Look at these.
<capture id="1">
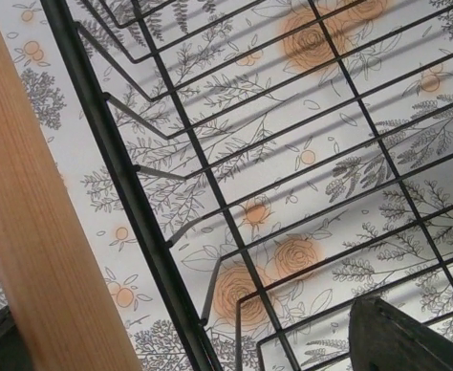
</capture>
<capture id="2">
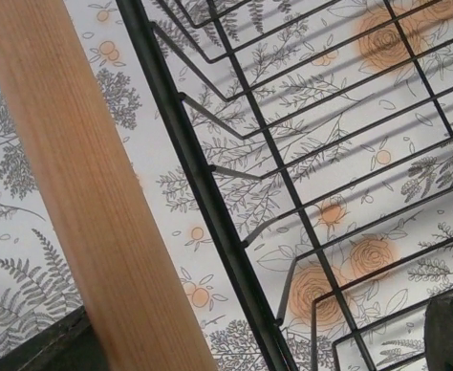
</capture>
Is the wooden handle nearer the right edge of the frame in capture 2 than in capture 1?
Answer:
Yes
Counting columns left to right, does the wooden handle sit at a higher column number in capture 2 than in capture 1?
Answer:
Yes
